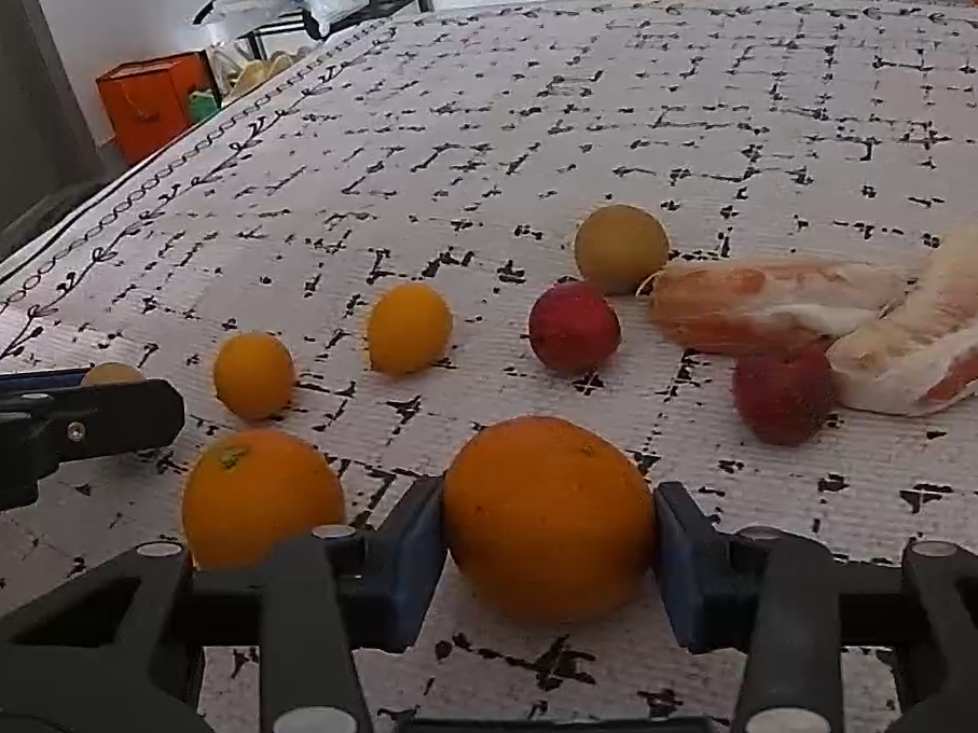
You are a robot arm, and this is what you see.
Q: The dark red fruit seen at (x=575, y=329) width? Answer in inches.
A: Roughly 0.9 in
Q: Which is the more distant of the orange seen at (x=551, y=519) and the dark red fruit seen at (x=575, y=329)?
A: The dark red fruit
